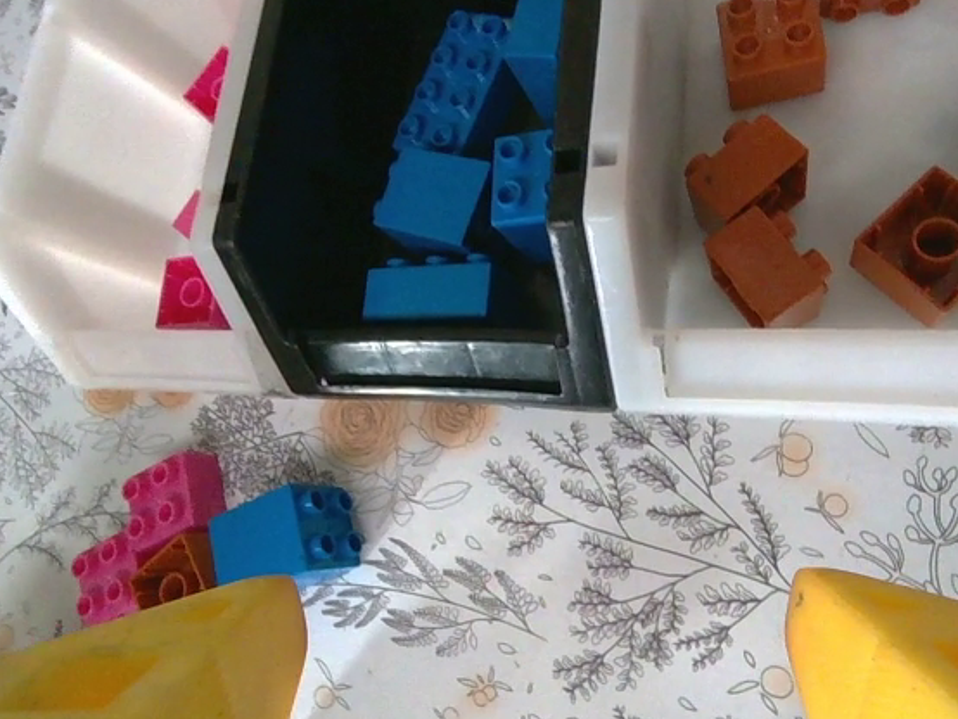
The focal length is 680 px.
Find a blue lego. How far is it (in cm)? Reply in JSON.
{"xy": [538, 21], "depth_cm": 22.1}
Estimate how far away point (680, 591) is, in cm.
21.3
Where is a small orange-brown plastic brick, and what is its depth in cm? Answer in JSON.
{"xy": [941, 239], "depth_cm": 19.2}
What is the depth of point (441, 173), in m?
0.240
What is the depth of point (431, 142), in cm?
25.6
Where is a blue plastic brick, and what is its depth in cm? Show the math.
Position in the image: (293, 531)
Endpoints: (210, 534), (355, 532)
Size in the image = sqrt((355 - 210)^2 + (534 - 532)^2) = 145 px
Physical size: about 5.1 cm
Depth = focal length * physical size / size in the image = 680 * 5.1 / 145 = 23.9 cm
